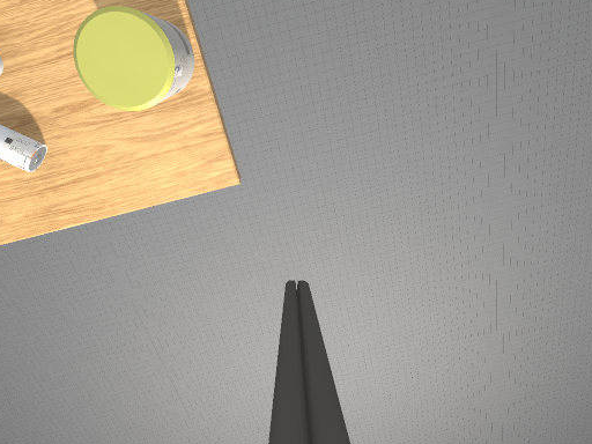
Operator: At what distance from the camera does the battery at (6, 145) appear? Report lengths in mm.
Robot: ~329mm
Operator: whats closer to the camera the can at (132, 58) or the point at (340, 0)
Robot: The can at (132, 58)
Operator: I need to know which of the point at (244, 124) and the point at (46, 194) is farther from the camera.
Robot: The point at (244, 124)
